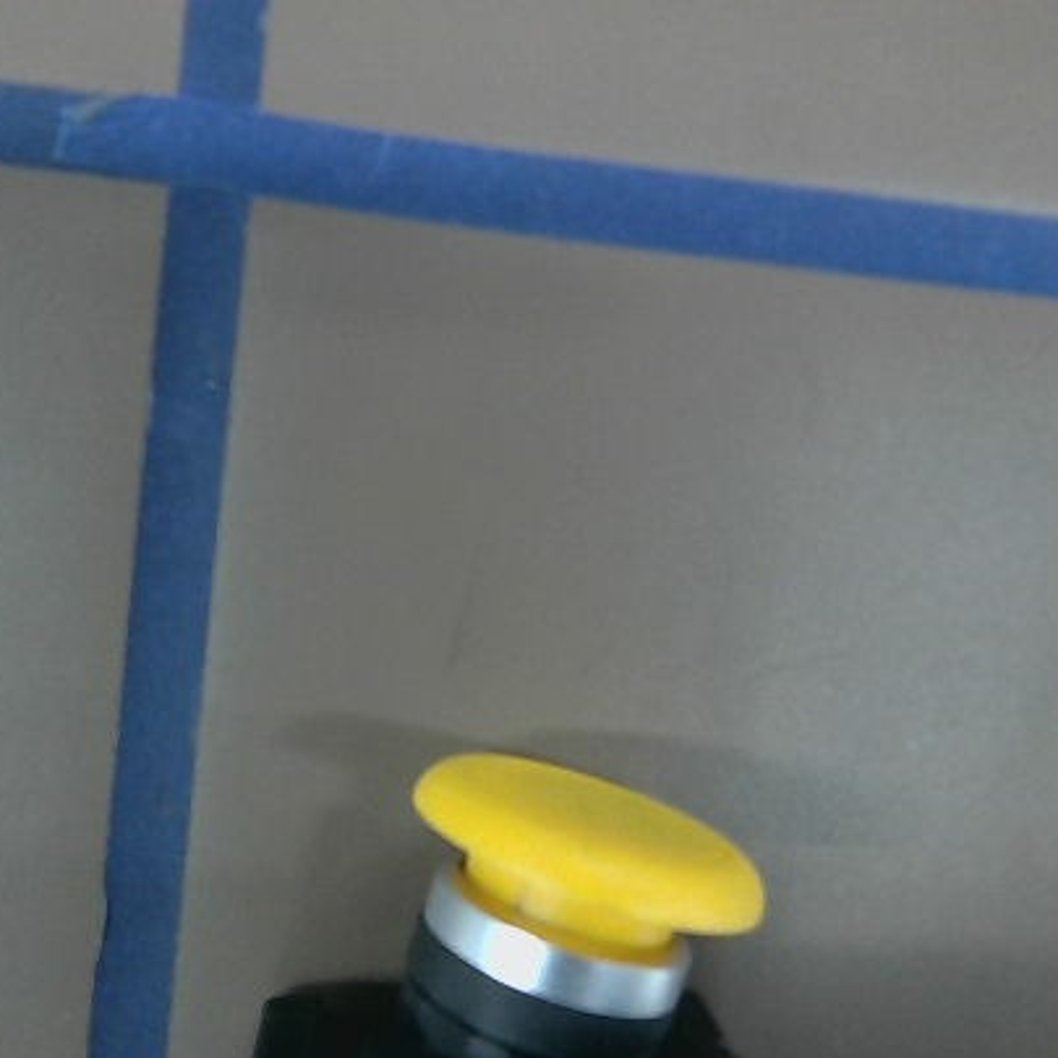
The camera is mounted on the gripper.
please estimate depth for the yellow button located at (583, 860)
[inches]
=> 5.1 inches
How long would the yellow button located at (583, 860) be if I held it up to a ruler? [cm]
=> 3.9 centimeters
